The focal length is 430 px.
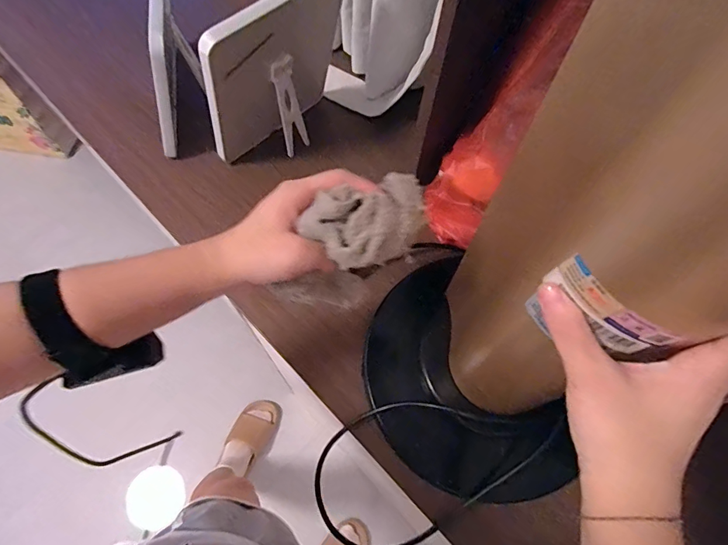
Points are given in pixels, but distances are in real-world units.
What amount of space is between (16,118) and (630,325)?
5.900 feet

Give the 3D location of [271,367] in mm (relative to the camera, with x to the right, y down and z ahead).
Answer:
(-265, 274, 1247)

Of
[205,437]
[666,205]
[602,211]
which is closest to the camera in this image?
[666,205]

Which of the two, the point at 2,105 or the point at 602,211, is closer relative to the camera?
the point at 602,211

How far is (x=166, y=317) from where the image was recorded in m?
0.318

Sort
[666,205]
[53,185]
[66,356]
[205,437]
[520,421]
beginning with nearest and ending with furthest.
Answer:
[666,205] → [66,356] → [520,421] → [205,437] → [53,185]

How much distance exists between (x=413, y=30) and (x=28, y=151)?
1588 mm

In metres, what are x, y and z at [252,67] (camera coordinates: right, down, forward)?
(-0.128, -0.235, 0.497)

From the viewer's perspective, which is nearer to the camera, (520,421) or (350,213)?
(350,213)

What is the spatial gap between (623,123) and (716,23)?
45 millimetres

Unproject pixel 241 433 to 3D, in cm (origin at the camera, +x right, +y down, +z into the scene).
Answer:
(-33.6, 44.2, 118.8)

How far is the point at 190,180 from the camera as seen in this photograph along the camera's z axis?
0.652 m

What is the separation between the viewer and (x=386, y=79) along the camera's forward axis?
67.3 centimetres

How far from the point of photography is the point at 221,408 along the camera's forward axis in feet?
3.923

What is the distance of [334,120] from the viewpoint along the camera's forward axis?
0.706m

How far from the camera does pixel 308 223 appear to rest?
0.307 metres

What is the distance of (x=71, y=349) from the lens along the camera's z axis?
0.292 metres

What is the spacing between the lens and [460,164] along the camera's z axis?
21.56 inches

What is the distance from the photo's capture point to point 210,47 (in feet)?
1.390

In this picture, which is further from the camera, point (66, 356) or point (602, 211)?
point (66, 356)

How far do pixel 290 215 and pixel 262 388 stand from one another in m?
1.027

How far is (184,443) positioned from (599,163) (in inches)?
47.89

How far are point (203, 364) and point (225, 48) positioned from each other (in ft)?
3.048
